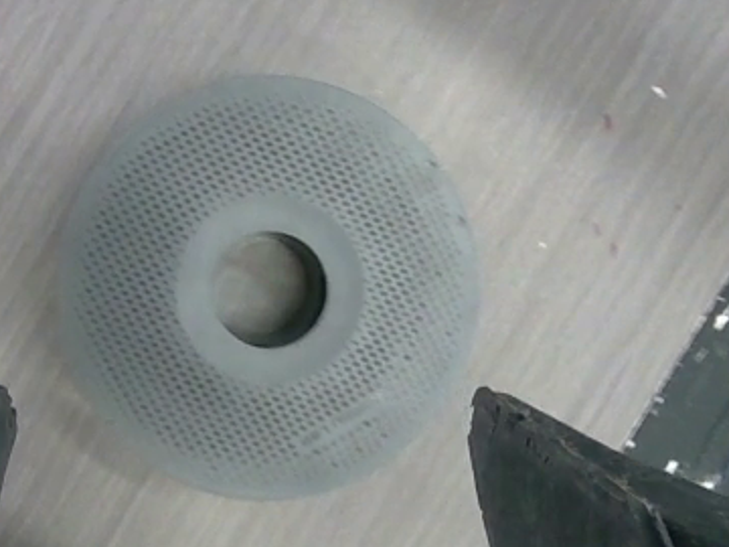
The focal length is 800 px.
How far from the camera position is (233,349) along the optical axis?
0.37 meters

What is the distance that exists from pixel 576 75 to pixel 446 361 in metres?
0.19

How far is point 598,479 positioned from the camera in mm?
99

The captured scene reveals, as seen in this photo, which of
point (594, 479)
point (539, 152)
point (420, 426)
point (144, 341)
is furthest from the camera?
point (539, 152)

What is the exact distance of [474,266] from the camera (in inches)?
15.40

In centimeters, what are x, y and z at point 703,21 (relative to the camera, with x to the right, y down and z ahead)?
(19.2, -14.4, 49.0)

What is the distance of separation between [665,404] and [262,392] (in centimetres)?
25.2

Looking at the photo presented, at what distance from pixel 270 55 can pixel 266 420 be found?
0.650ft

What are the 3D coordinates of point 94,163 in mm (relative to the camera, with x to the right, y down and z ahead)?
(-145, -59, 414)

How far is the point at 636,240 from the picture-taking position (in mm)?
483

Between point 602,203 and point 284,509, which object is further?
point 602,203

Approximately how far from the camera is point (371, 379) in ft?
1.25

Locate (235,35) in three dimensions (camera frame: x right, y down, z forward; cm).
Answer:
(-7.0, -12.9, 43.0)

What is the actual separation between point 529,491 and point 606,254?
1.241 feet

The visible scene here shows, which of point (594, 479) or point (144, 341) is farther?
point (144, 341)

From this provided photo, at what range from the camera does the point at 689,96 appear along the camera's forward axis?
0.49 metres

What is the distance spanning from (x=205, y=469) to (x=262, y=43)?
228 mm

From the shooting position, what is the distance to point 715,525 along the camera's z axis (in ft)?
0.28

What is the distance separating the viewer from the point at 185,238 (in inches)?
14.28

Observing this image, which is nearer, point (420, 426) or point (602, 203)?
point (420, 426)

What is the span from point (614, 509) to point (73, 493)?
1.253ft

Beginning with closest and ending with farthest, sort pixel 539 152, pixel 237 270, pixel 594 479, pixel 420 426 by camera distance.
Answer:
pixel 594 479, pixel 420 426, pixel 237 270, pixel 539 152

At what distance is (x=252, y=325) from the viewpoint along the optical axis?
1.424ft
